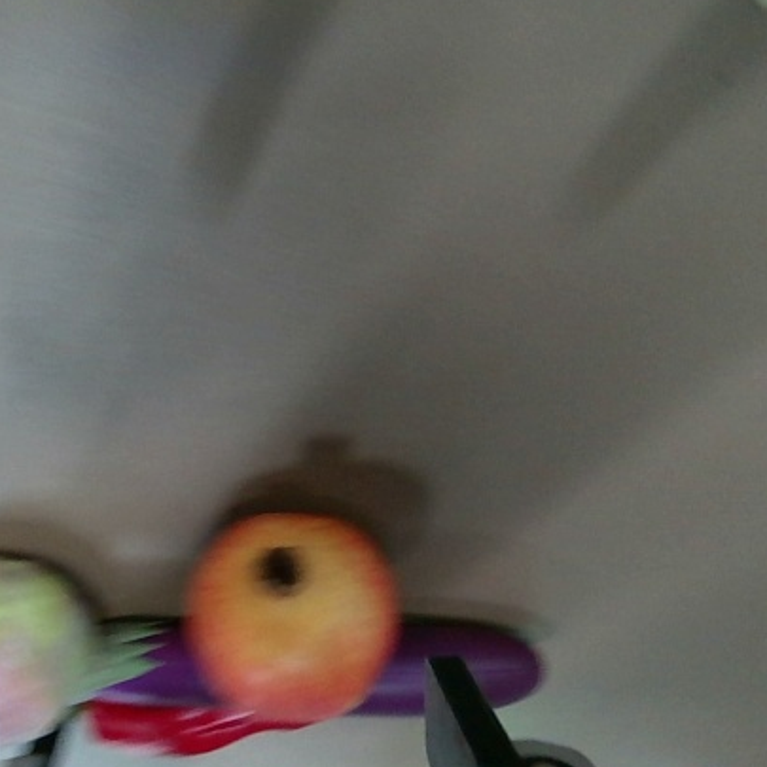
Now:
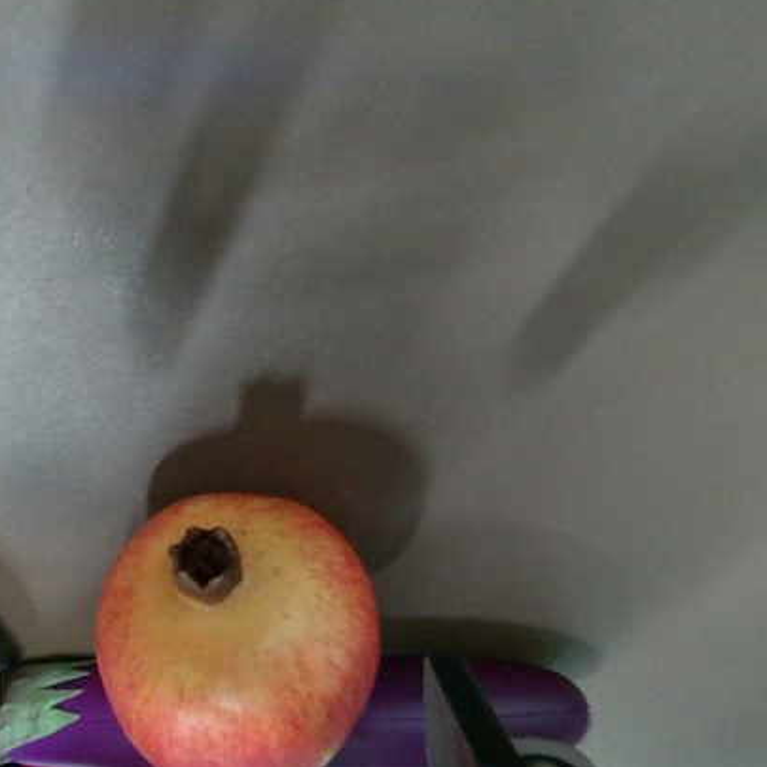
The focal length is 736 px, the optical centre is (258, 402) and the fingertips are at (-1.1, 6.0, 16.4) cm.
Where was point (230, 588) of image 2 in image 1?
[295, 588]
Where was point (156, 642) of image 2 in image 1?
[241, 623]
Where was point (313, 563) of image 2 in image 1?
[353, 571]
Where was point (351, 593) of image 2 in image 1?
[379, 592]
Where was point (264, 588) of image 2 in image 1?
[318, 588]
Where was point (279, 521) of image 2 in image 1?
[329, 538]
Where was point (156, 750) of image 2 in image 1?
[236, 696]
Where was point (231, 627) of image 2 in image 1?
[295, 615]
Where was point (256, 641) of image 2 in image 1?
[313, 625]
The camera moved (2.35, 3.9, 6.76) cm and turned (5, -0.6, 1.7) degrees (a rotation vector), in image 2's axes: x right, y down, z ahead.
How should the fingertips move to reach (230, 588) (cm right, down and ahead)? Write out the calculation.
Match in image 1: (295, 588)
Lens distortion: small
Without the rotation = (295, 588) rotated by (-5, 0.6, -1.7) degrees = (310, 657)
Disparity in x = 310 - 230 = 80 px
Pixels from centre = 310 - 258 = 52 px
Depth = (focal length · move right - pixels from centre · move ahead) / disparity = (736 · 2.35 - 52 · 6.76) / 80 = (1729.6 - 351.52) / 80 = 1378.08 / 80 = 17.2 cm
Right of the camera = (x - centre x) · depth / focal length = (230 - 258) · 17.2 / 736 = -0.7 cm
Down from the camera = (y - centre y) · depth / focal length = (588 - 402) · 17.2 / 736 = 4.3 cm
Offset = (right, down, depth) - fingertips = (-0.7, 4.3, 17.2) - (-1.1, 6.0, 16.4) = (0.4, -1.7, 0.8) cm
Would the fingertips close on that exact spot? maybe
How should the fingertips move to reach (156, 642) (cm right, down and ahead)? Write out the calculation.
Match in image 1: (241, 623)
Lens distortion: small
Without the rotation = (241, 623) rotated by (-5, 0.6, -1.7) degrees = (256, 695)
Disparity in x = 256 - 156 = 100 px
Pixels from centre = 256 - 258 = -2 px
Depth = (focal length · move right - pixels from centre · move ahead) / disparity = (736 · 2.35 - (-2) · 6.76) / 100 = (1729.6 - (-13.52)) / 100 = 1743.12 / 100 = 17.4 cm
Right of the camera = (x - centre x) · depth / focal length = (156 - 258) · 17.4 / 736 = -2.4 cm
Down from the camera = (y - centre y) · depth / focal length = (642 - 402) · 17.4 / 736 = 5.7 cm
Offset = (right, down, depth) - fingertips = (-2.4, 5.7, 17.4) - (-1.1, 6.0, 16.4) = (-1.3, -0.3, 1.0) cm
Would the fingertips close on that exact spot? maybe
